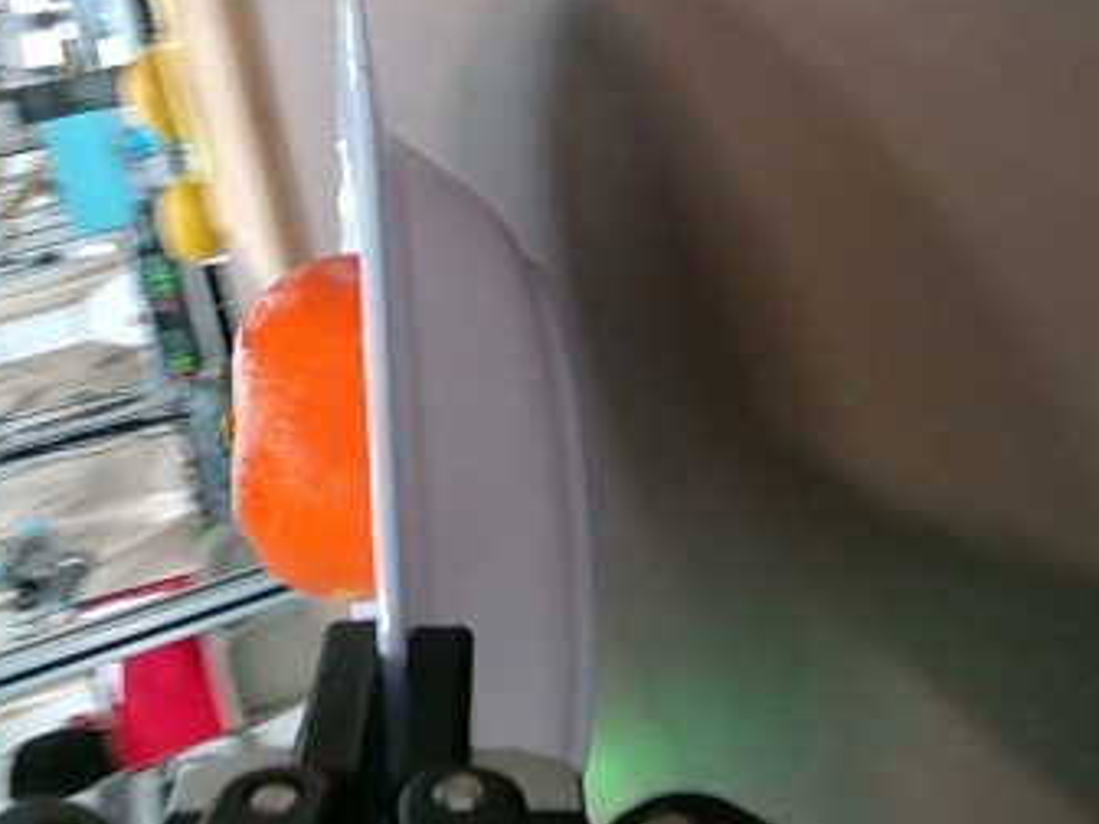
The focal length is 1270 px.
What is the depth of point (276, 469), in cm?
22.5
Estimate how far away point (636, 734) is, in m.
0.317
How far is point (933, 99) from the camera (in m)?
0.151
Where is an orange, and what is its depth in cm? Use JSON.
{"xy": [299, 403], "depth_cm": 22.5}
